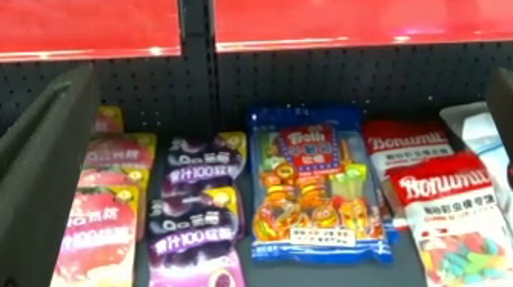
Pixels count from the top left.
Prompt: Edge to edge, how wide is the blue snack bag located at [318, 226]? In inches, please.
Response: 6.0

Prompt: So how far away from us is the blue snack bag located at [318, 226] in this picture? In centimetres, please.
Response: 58.7

